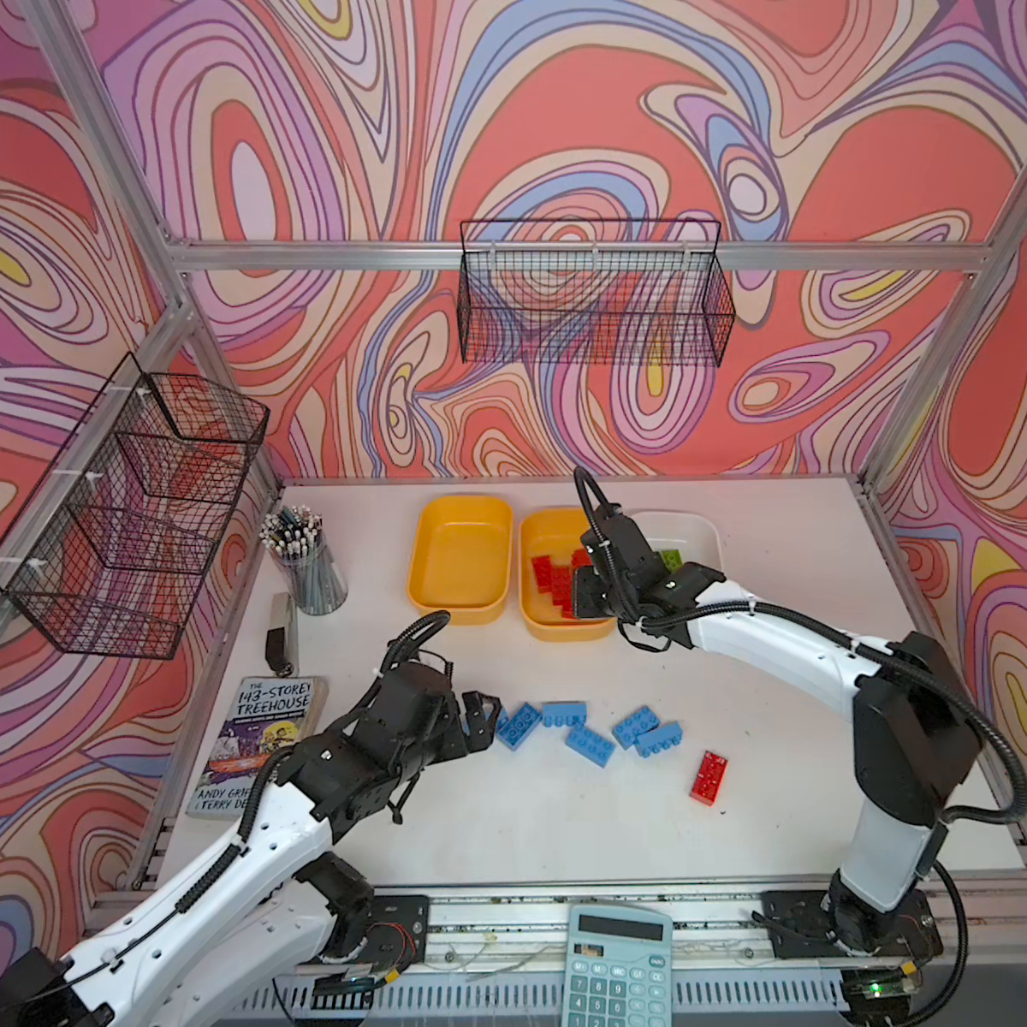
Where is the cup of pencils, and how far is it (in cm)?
(293, 537), 91.5 cm
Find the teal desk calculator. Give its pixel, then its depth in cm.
(619, 957), 70.8 cm
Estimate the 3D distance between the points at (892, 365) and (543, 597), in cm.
73.6
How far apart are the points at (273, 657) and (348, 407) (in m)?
0.482
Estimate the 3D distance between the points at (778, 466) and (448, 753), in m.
0.913
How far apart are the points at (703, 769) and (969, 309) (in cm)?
82.4
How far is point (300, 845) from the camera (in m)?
0.502
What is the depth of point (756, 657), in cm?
58.1
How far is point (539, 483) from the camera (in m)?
1.283
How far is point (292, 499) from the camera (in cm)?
126.6
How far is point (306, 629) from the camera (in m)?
1.033
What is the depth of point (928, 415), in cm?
112.0
